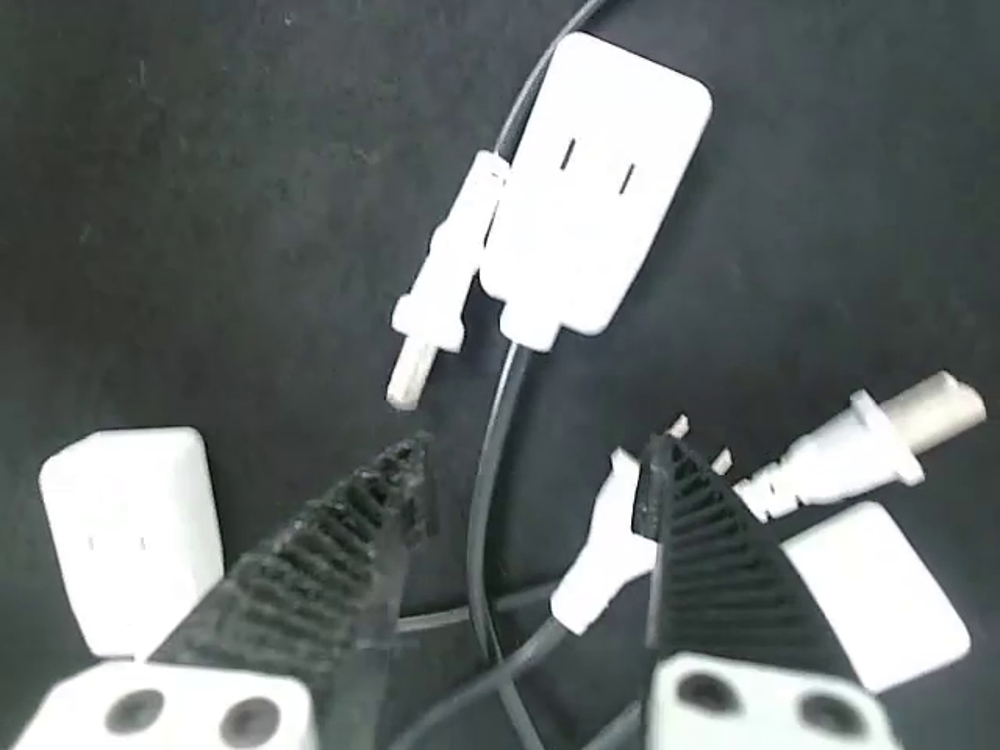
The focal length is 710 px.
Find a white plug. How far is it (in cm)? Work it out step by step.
Position in the image: (616, 124)
Opposite edges: (522, 344), (643, 58)
Size in the image = sqrt((643 - 522)^2 + (344 - 58)^2) = 311 px
Actual size: about 5.8 cm
Distance from the camera = focal length * actual size / size in the image = 710 * 5.8 / 311 = 13.2 cm
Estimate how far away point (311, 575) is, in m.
0.096
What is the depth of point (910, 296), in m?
0.153
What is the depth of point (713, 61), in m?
0.144
